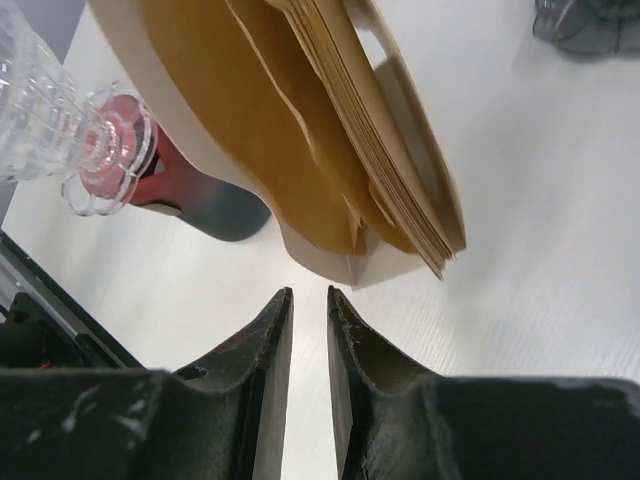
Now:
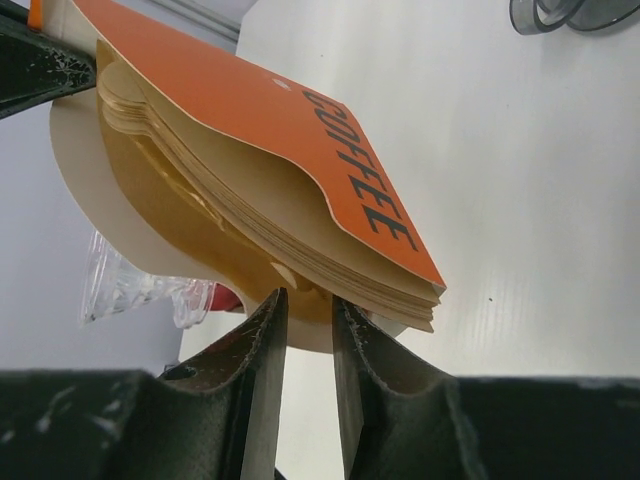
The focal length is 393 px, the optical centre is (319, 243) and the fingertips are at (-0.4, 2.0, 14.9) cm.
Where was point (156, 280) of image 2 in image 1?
[68, 155]
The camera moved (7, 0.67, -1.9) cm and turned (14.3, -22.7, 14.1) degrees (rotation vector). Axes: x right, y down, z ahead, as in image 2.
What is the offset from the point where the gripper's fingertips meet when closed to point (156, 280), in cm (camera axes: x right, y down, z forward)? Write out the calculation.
In image 1: (68, 155)
Lens distortion: small
With the camera's turn undone = (68, 155) rotated by (-14.3, 22.7, -14.1) degrees = (251, 297)
Parallax in x = 251 − 156 = 95 px
Pixels from centre = 251 − 319 = -68 px
Depth = (focal length × move right − pixels from centre × move ahead) ÷ parallax = (393 × 7 − (-68) × (-1.9)) ÷ 95 = (2751 − 129.2) ÷ 95 = 2621.8 ÷ 95 = 27.6 cm
Right of the camera ≈ -11.6 cm
Down from the camera ≈ 2.6 cm
From the fingertips = (right, down, depth) − fingertips = (-11.6, 2.6, 27.6) − (-0.4, 2.0, 14.9) = (-11.2, 0.6, 12.7) cm
Between the fingers? no
